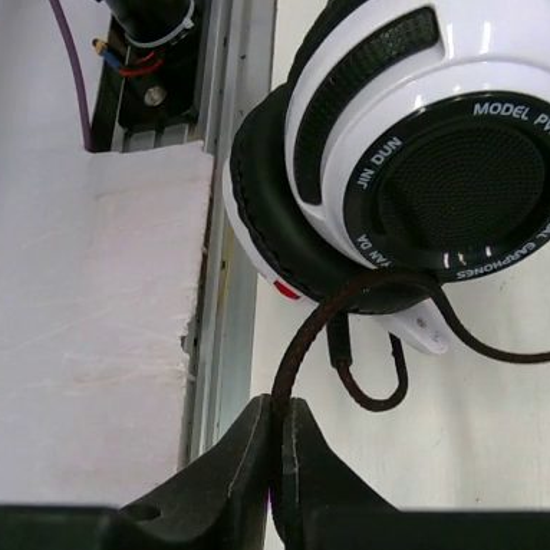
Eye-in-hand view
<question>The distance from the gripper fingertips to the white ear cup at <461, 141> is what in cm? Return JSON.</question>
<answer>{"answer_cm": 8.4}</answer>
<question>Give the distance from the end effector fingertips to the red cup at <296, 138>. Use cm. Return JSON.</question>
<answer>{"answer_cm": null}</answer>
